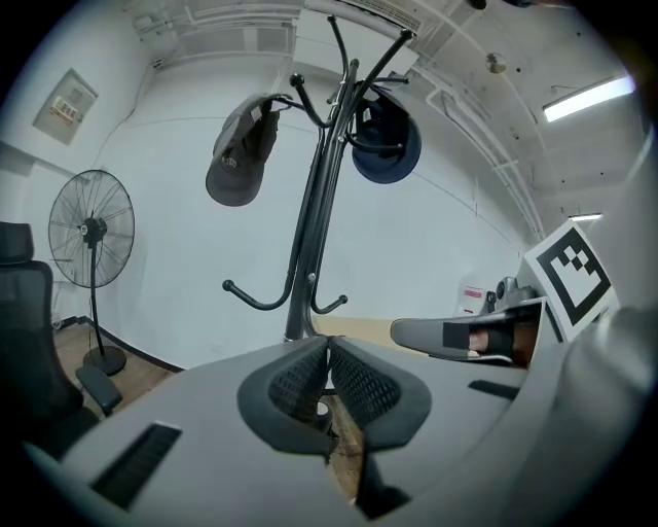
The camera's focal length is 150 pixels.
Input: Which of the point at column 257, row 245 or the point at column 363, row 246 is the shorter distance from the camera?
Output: the point at column 257, row 245
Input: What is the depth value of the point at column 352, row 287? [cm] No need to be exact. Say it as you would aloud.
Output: one hundred thirty-two centimetres
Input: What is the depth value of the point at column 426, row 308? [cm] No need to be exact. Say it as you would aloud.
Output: one hundred fifty-nine centimetres
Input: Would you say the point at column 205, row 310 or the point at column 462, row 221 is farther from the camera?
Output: the point at column 462, row 221
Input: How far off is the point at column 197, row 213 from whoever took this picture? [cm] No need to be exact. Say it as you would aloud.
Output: ninety-five centimetres
